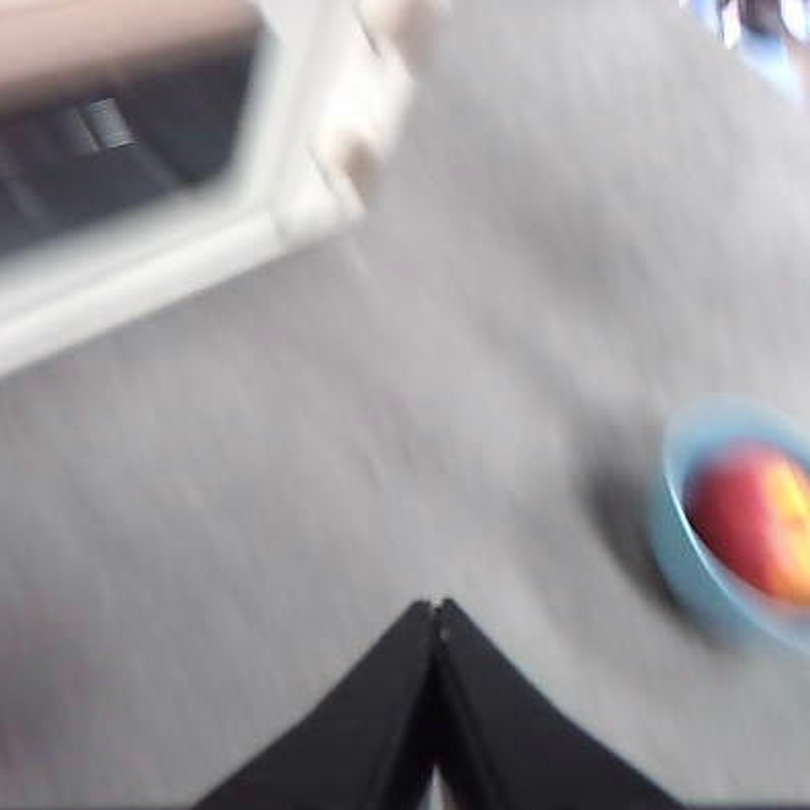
The blue bowl located at (710,594) lies ahead of the gripper tips, along the gripper axis, by twenty-eight centimetres.
The lateral shift required before the jaws line up with the apple located at (755,508) is fifteen centimetres to the right.
With respect to the fingers, the blue bowl located at (710,594) is located on the right.
The gripper's remaining advance to be level with the apple located at (755,508) is twenty-nine centimetres.
